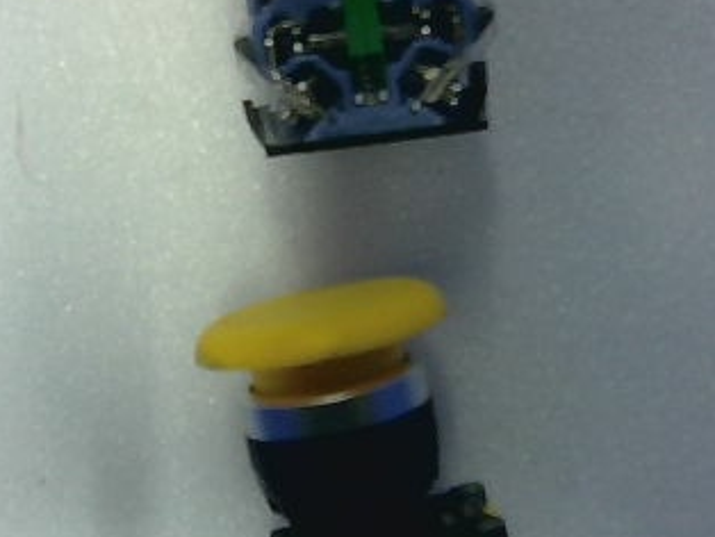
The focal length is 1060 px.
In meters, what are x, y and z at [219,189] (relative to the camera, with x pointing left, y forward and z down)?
(0.024, 0.180, -0.013)

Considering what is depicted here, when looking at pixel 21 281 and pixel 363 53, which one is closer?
pixel 363 53

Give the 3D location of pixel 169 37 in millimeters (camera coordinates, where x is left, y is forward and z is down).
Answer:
(32, 178, -39)

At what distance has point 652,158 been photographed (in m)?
0.181

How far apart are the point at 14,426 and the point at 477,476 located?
0.265 ft

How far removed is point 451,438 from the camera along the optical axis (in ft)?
0.602

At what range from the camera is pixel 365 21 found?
0.150 metres

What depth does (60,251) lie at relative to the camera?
17.9 cm

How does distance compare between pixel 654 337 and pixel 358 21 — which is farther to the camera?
pixel 654 337

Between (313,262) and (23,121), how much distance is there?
55 millimetres

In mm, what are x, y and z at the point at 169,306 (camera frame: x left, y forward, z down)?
(32, 181, 6)

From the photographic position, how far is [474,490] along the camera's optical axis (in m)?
0.175

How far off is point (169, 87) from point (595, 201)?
0.245ft

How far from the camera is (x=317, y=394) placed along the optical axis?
155mm

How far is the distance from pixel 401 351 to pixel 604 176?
48 millimetres

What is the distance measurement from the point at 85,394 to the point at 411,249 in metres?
0.062

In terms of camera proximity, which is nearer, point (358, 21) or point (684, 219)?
point (358, 21)

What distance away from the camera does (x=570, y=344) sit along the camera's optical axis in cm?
18.3

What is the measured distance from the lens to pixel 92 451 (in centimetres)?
18.1

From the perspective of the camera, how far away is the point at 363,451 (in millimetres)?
155
